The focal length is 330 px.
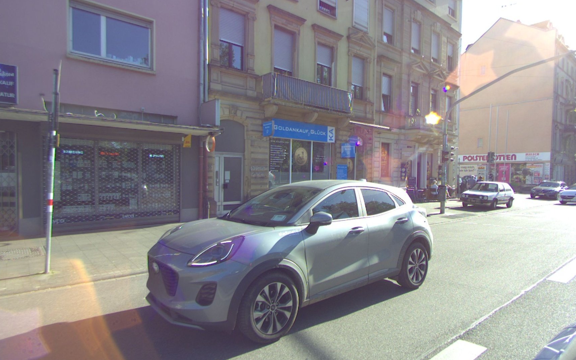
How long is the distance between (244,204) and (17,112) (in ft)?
20.4

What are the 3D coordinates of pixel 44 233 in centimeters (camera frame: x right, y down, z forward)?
(-619, 132, 844)

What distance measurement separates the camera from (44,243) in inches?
292

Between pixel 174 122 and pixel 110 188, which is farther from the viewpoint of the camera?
pixel 174 122

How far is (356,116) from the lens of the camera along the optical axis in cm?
1638

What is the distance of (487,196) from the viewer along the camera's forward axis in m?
17.3

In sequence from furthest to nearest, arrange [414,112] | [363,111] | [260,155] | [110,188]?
[414,112] > [363,111] > [260,155] > [110,188]

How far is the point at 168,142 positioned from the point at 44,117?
3322 mm

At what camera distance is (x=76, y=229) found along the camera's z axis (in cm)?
902

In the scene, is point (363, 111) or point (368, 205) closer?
point (368, 205)

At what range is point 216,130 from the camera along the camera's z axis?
10248mm

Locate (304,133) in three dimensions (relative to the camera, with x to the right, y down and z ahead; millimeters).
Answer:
(714, -1920, 14300)

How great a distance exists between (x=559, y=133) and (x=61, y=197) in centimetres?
5236

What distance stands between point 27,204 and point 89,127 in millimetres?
2369

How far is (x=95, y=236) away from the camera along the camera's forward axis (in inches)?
325

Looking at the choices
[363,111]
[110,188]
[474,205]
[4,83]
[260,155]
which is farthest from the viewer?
[474,205]

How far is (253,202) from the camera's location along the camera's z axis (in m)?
4.77

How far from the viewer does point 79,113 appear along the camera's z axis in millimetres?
8021

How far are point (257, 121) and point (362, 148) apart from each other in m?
6.85

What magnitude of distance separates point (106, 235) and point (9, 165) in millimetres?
2871

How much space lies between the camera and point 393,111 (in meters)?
18.4

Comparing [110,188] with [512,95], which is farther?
[512,95]

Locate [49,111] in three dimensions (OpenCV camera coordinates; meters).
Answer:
(-6.31, -1.74, 8.80)
